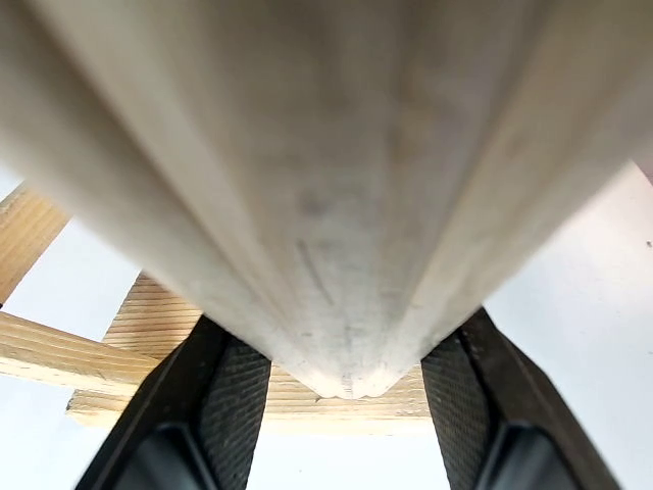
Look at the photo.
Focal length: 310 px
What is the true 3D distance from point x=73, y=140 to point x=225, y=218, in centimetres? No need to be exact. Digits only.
2
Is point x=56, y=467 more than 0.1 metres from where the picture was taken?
Yes
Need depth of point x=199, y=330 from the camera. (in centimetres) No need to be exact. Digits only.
7
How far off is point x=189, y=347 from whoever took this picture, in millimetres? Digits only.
63
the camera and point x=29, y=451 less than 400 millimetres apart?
Yes
